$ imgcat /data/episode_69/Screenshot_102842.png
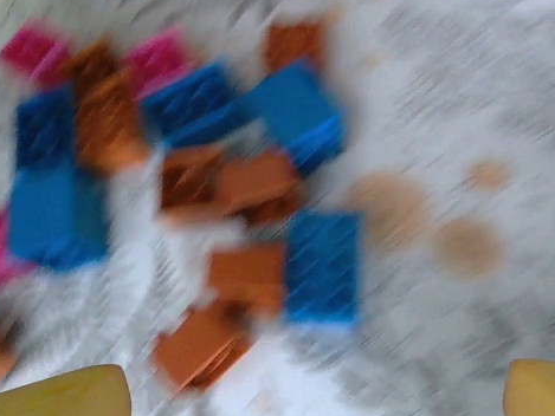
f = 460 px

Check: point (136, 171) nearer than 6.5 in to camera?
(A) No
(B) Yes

A

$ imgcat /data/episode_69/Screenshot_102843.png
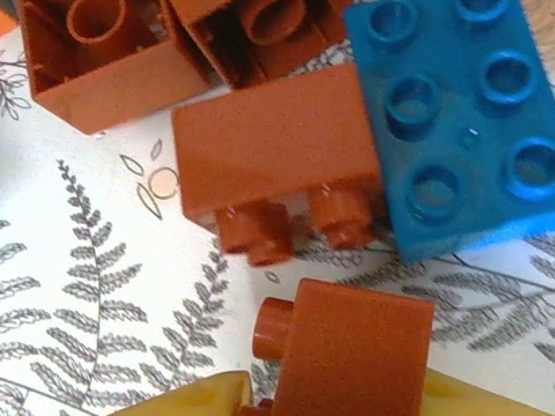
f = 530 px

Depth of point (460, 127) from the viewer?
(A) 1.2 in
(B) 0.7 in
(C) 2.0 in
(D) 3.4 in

D

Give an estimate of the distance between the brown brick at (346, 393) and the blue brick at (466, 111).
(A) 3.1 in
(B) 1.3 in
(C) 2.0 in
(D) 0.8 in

C

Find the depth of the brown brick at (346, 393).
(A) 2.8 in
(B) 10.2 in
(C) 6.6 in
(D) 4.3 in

A

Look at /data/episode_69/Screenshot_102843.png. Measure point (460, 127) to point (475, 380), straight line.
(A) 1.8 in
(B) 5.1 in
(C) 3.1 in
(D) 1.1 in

A

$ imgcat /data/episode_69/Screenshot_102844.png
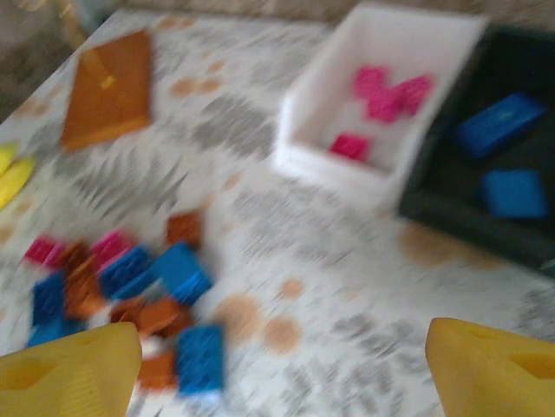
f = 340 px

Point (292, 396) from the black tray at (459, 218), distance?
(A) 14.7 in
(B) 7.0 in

B

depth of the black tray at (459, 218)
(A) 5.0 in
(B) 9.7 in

B

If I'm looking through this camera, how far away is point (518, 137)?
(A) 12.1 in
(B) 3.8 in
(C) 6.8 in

A

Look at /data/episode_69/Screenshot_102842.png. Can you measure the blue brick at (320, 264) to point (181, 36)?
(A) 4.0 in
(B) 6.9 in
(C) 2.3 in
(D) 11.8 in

B

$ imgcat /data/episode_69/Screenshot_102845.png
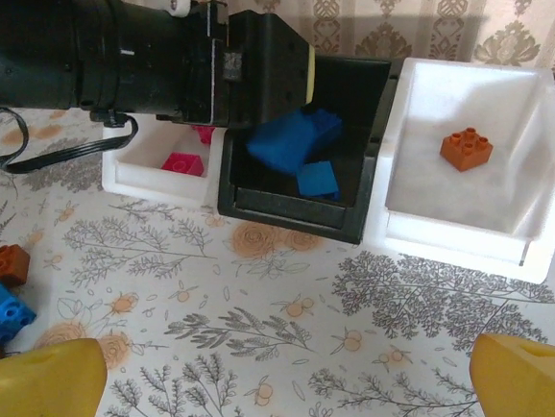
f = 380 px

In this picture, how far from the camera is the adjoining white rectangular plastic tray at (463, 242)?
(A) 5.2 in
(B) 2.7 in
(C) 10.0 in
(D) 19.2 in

C

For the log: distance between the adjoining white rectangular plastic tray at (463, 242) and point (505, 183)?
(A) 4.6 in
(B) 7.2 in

A

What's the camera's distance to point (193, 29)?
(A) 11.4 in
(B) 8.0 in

B

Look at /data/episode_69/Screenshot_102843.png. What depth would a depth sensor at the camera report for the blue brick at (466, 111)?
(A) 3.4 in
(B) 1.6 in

A

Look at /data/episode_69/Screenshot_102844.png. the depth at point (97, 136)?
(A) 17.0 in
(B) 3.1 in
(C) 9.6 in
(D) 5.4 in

A

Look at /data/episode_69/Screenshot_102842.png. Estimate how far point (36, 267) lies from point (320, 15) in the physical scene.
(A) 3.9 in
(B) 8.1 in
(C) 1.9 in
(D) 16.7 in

B

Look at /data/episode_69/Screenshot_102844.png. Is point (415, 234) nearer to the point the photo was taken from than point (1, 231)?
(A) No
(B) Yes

B

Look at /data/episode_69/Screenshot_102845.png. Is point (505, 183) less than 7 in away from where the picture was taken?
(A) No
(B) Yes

A

